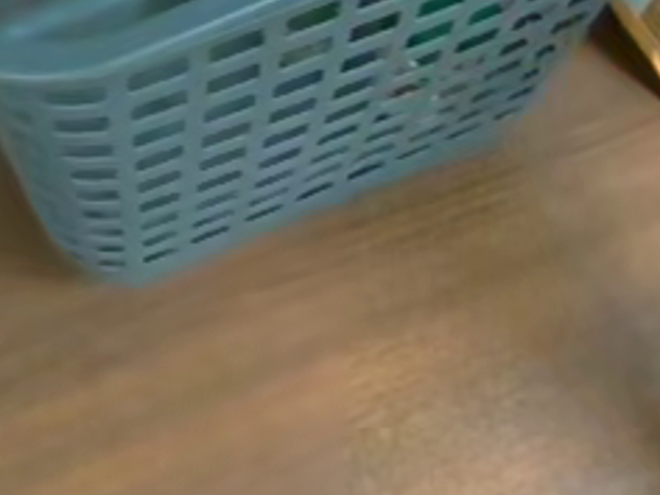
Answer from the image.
- depth reading for the surface at (32, 258): 58.4 centimeters
- depth reading for the container at (281, 110): 45.3 centimeters
- depth reading for the surface at (653, 90): 72.3 centimeters
- depth reading for the surface at (451, 191): 65.5 centimeters
- depth reading for the surface at (306, 34): 40.2 centimeters
